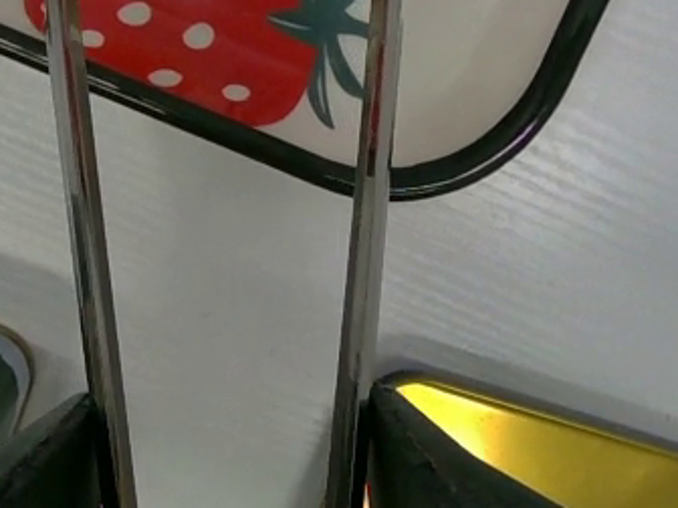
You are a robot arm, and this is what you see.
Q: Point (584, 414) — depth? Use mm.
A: About 233 mm.
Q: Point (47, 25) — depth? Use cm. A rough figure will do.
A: About 19 cm.
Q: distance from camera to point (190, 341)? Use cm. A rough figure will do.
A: About 22 cm.
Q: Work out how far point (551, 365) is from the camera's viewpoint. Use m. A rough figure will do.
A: About 0.23 m.
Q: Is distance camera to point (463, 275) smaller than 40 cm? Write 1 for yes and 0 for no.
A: 1
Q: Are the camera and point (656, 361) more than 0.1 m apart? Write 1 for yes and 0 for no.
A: 1
